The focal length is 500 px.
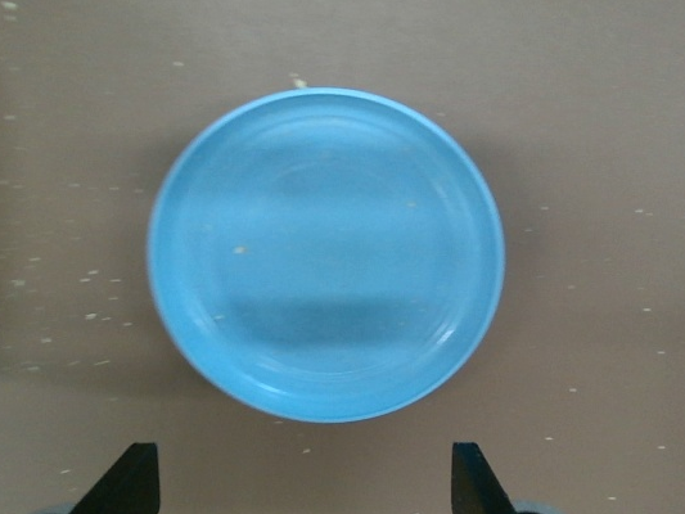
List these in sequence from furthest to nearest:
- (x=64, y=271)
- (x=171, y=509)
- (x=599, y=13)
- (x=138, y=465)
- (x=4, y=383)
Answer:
(x=171, y=509) > (x=4, y=383) > (x=64, y=271) > (x=599, y=13) > (x=138, y=465)

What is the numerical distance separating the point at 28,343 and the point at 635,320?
0.396 metres

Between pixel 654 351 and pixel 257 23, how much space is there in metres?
0.323

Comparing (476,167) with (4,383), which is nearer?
(476,167)

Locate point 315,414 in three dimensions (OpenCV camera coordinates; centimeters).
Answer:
(-1.7, 9.9, 31.1)

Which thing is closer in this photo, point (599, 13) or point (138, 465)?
point (138, 465)

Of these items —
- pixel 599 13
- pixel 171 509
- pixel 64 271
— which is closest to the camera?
pixel 599 13

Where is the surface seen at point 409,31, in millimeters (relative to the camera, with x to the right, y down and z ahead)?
(36, -121, 268)

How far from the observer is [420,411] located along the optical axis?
0.342 m

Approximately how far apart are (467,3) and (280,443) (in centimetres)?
29.9

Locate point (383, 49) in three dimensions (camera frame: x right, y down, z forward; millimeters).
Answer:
(22, -112, 270)

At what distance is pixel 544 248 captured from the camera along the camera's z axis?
0.307m

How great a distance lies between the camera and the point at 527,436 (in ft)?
1.147

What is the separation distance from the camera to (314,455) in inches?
13.81

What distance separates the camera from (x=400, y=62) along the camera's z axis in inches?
10.71

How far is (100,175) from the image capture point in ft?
0.941

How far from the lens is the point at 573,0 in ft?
0.870

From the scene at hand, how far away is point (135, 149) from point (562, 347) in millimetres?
294

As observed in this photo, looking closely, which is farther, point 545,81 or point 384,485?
point 384,485

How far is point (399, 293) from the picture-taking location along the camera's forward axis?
0.304 meters

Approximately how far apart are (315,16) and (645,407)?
0.335 metres

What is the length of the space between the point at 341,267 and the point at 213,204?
0.082m

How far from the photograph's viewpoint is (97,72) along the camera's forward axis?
270mm
